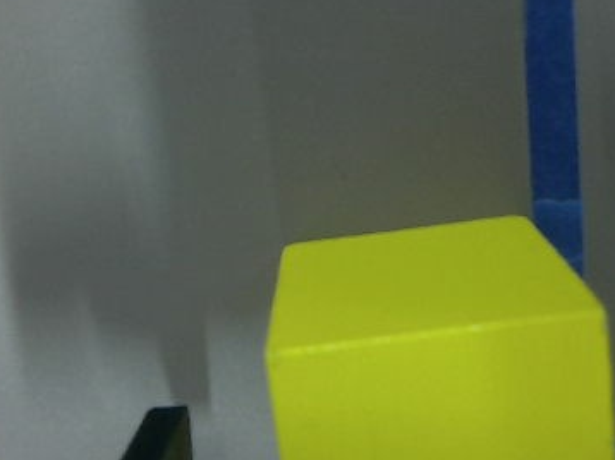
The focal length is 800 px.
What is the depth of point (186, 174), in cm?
15.9
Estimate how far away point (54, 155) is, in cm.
15.7
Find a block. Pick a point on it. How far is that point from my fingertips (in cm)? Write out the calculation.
Where the fingertips would meet: pixel (428, 420), depth ≈ 16.0 cm
Block: pixel (440, 356), depth ≈ 11.5 cm
Ahead = object depth - fingertip depth = 11.5 - 16.0 = -4.5 cm
Right of the fingertips ≈ -0.2 cm
Down from the fingertips ≈ -2.6 cm
Distance = sqrt(ahead^2 + right^2 + down^2) = sqrt((-4.5)^2 + (-0.2)^2 + (-2.6)^2) = 5.2 cm
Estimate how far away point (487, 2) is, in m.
0.156
